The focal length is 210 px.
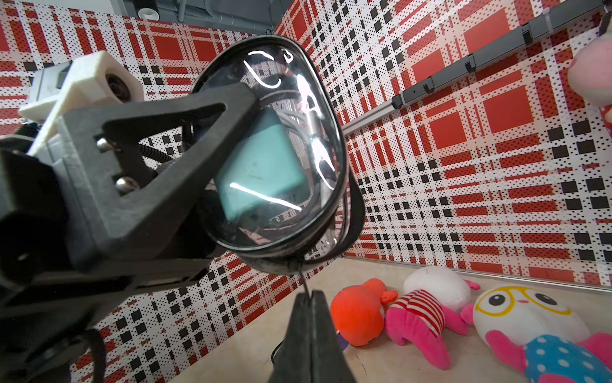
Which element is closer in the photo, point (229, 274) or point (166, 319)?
point (166, 319)

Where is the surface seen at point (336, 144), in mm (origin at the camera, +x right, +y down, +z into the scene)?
(12, -18, 94)

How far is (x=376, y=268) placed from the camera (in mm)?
732

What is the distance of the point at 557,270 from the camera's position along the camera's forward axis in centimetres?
46.2

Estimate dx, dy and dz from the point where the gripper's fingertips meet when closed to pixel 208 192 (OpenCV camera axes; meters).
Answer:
(-0.048, -0.049, 0.008)

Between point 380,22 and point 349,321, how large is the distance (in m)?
0.682

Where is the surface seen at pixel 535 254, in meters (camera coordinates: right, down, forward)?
(0.514, 0.139, 0.483)

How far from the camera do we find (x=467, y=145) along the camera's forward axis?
0.516 m

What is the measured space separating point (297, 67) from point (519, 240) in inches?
25.84

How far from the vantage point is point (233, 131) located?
0.318 feet

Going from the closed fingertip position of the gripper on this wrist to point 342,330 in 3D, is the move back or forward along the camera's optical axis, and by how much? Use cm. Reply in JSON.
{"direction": "forward", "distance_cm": 31.8}

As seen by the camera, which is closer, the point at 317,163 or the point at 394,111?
the point at 317,163

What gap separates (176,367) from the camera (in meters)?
0.590

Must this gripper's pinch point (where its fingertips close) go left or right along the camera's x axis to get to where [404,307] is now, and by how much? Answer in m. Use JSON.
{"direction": "right", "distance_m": 0.176}

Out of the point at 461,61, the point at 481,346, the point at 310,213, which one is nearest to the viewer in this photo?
the point at 310,213

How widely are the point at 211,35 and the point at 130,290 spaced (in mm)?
932

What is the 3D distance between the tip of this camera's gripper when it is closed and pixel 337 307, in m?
0.387

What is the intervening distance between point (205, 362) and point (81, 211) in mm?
661

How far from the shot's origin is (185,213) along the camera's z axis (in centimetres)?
9.1

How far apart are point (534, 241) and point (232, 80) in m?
0.678

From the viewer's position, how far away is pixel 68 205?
0.249ft

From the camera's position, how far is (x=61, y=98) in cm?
11.9

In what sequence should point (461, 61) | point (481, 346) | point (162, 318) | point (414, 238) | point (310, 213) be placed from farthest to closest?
point (414, 238), point (162, 318), point (461, 61), point (481, 346), point (310, 213)

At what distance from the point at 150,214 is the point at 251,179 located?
3.9 cm

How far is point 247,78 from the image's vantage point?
0.110 m

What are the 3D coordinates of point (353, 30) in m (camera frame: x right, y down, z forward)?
(0.136, -0.435, 0.633)

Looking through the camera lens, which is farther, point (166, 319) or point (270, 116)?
point (166, 319)
